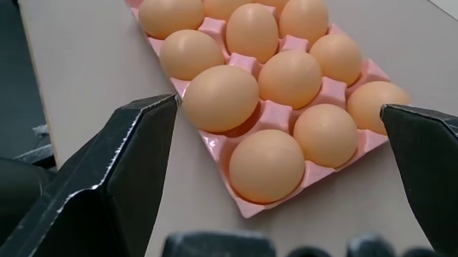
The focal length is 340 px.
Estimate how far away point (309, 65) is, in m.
0.22
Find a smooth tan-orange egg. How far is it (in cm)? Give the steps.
Location: (253, 29)
Edge pixels: (227, 22), (277, 39)
Span in pixels = √((277 - 227)² + (39 - 22)²) = 53 px
Actual span ≈ 4.0 cm
Depth = focal length × actual span / span in pixels = 340 × 4.0 / 53 = 25.7 cm
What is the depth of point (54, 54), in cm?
28.1
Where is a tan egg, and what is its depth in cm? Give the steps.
Location: (173, 8)
Edge pixels: (140, 21), (200, 1)
Span in pixels = √((200 - 140)² + (21 - 1)²) = 63 px
Actual span ≈ 5.0 cm
Depth = focal length × actual span / span in pixels = 340 × 5.0 / 63 = 27.0 cm
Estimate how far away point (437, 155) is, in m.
0.07
